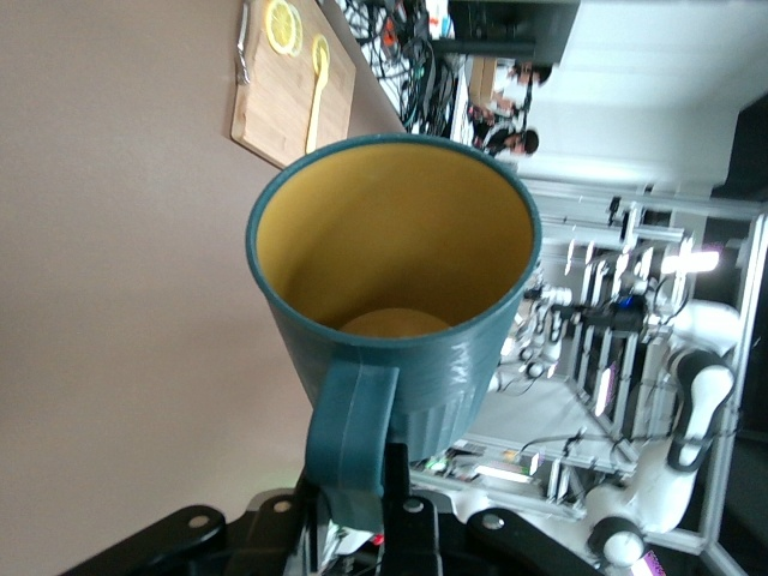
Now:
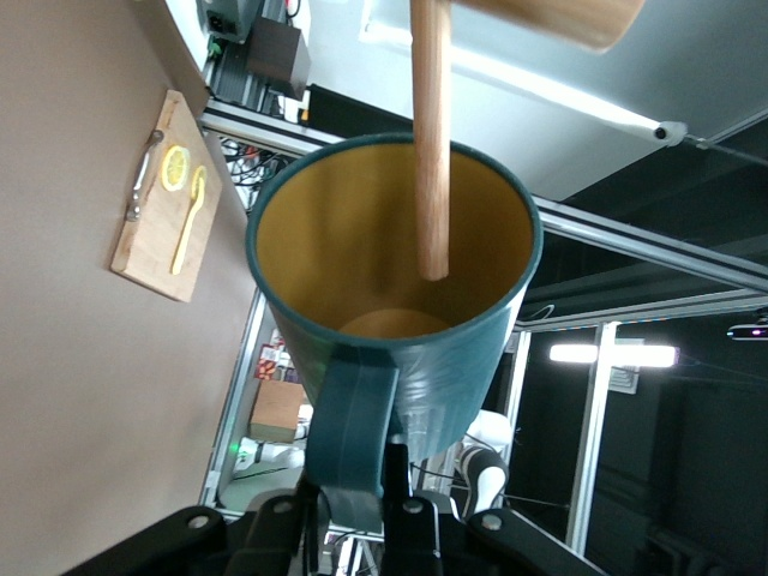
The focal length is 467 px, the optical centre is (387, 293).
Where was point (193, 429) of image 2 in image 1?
hidden
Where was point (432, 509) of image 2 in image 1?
on the gripper
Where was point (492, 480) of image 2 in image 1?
[713, 386]
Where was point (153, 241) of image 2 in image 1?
[273, 112]
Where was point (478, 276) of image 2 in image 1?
moved
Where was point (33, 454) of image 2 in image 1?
[185, 315]
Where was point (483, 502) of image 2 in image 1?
[700, 412]
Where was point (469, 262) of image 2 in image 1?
moved
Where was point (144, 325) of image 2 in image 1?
hidden
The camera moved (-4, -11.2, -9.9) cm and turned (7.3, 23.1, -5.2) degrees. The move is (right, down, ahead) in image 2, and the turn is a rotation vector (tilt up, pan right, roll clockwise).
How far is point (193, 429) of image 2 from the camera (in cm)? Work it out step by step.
Match in image 1: hidden, so can't triangulate
Depth by eye ≈ 130.9 cm
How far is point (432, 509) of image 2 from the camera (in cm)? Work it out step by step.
Match in image 1: it moves with the camera, so can't triangulate
Depth by eye ≈ 11.7 cm
